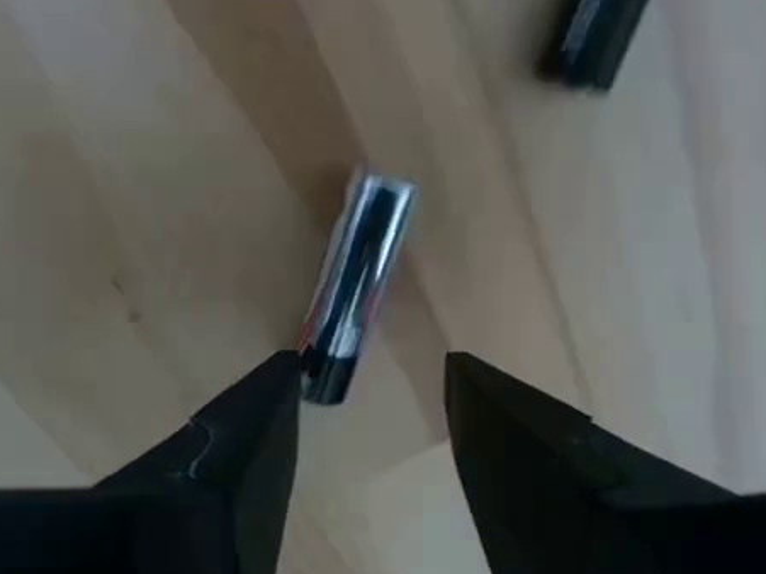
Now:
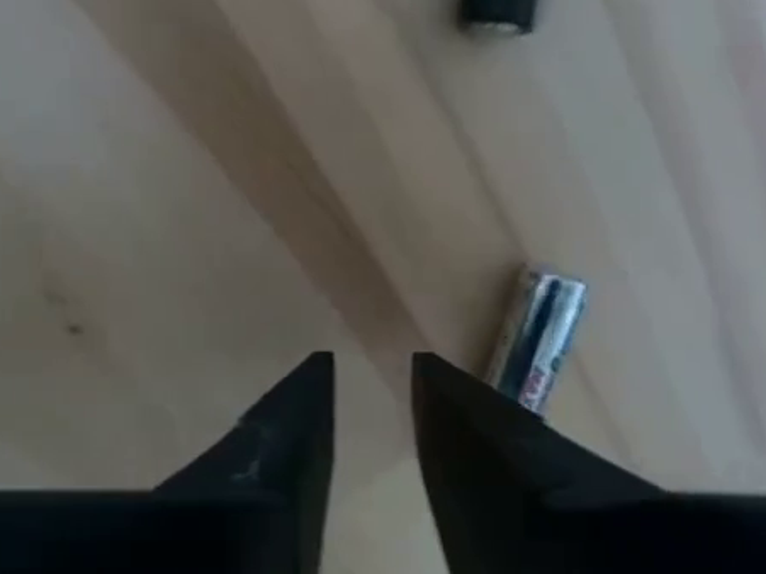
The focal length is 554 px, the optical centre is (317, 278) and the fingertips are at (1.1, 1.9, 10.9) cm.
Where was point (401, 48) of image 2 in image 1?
[477, 86]
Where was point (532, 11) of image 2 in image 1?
[612, 74]
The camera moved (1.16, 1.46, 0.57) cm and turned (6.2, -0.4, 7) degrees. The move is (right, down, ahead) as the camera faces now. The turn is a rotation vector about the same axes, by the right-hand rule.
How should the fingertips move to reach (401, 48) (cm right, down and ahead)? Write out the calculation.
Same point in image 1: (477, 86)
Lens distortion: small
Corrected for the turn = (477, 86) rotated by (-6.2, 0.4, -7) degrees = (456, 133)
Shift in y = 133 - 48 = 85 px
Pixels from centre = 133 - 278 = -145 px
Depth = (focal length * move down - pixels from centre * move ahead) / shift = (554 * 1.46 - (-145) * 0.57) / 85 = (808.84 - (-82.65)) / 85 = 891.49 / 85 = 10.5 cm
Right of the camera = (x - centre x) * depth / focal length = (401 - 317) * 10.5 / 554 = 1.6 cm
Down from the camera = (y - centre y) * depth / focal length = (48 - 278) * 10.5 / 554 = -4.4 cm
Offset = (right, down, depth) - fingertips = (1.6, -4.4, 10.5) - (1.1, 1.9, 10.9) = (0.5, -6.3, -0.4) cm
Between the fingers? no
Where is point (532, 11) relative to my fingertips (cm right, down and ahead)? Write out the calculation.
Same point in image 1: (612, 74)
Lens distortion: small
Corrected for the turn = (612, 74) rotated by (-6.2, 0.4, -7) degrees = (584, 106)
Shift in y = 106 - 11 = 95 px
Pixels from centre = 106 - 278 = -172 px
Depth = (focal length * move down - pixels from centre * move ahead) / shift = (554 * 1.46 - (-172) * 0.57) / 95 = (808.84 - (-98.04)) / 95 = 906.88 / 95 = 9.5 cm
Right of the camera = (x - centre x) * depth / focal length = (532 - 317) * 9.5 / 554 = 3.7 cm
Down from the camera = (y - centre y) * depth / focal length = (11 - 278) * 9.5 / 554 = -4.6 cm
Offset = (right, down, depth) - fingertips = (3.7, -4.6, 9.5) - (1.1, 1.9, 10.9) = (2.6, -6.5, -1.4) cm
Between the fingers? no
